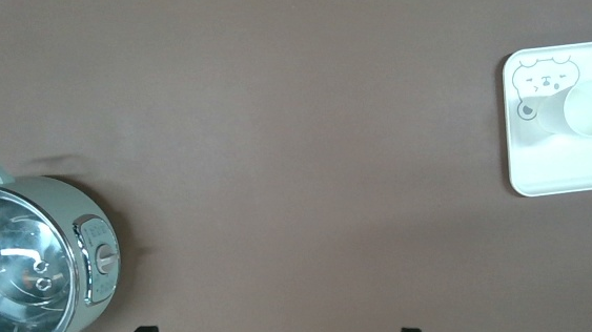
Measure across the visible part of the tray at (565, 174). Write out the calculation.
True size ≈ 22.3 cm
Edge pixels: (568, 44), (579, 191)
Apparent size = √((579 − 568)² + (191 − 44)²) = 147 px
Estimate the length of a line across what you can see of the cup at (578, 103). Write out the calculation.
True size ≈ 6.9 cm
Edge pixels: (578, 83), (578, 135)
Apparent size = 135 − 83 = 52 px
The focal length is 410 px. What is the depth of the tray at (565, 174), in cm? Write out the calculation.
Depth = focal length × true size ÷ apparent size = 410 × 22.3 ÷ 147 = 62.2 cm
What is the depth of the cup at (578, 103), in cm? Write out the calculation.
Depth = focal length × true size ÷ apparent size = 410 × 6.9 ÷ 52 = 54.4 cm
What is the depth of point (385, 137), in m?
0.62
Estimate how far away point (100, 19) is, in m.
0.60
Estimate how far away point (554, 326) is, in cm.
64.9
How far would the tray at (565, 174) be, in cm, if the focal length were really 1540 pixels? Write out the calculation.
Depth = focal length × true size ÷ apparent size = 1540 × 22.3 ÷ 147 = 233.6 cm
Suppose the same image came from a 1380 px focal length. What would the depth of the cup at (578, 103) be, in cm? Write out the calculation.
Depth = focal length × true size ÷ apparent size = 1380 × 6.9 ÷ 52 = 183.1 cm
